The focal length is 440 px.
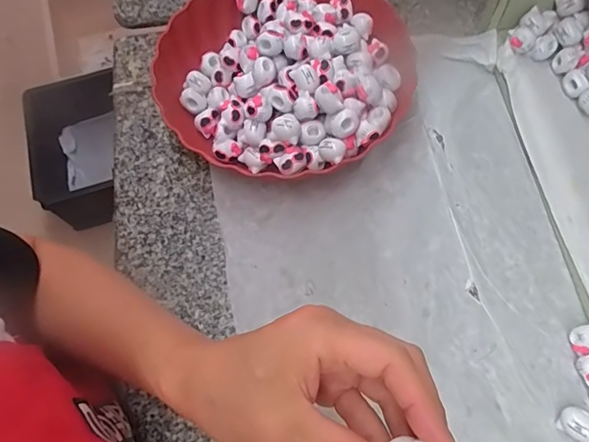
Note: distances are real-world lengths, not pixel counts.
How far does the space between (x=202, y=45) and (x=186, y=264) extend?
228mm

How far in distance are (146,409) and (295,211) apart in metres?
0.21

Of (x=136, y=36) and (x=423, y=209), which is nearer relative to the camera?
(x=423, y=209)

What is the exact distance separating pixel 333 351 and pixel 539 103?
37.6cm

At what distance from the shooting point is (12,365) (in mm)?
221

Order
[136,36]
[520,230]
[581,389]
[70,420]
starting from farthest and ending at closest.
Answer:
[136,36], [520,230], [581,389], [70,420]

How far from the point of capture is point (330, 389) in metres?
0.21

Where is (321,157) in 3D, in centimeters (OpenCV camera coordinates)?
(2.5, -5.6, 39.6)

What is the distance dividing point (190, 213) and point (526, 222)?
31.2 cm

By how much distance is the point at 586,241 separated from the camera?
374mm

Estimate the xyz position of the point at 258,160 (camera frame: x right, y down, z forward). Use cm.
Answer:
(-3.3, -5.5, 41.4)

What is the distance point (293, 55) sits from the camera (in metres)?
0.42

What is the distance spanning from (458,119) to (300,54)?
17.0 cm

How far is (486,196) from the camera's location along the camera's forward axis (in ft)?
1.36

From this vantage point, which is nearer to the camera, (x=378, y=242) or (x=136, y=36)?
(x=378, y=242)

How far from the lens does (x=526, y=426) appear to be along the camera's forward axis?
330 millimetres

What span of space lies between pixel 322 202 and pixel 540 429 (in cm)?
25.6

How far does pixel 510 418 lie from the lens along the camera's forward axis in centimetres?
33.3

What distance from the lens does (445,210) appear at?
0.41m

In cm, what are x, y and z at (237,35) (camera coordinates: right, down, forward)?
(-6.1, -19.7, 48.5)

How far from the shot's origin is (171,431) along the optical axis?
1.137 feet

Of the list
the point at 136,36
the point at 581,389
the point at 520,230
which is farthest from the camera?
the point at 136,36

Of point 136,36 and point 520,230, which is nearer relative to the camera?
point 520,230
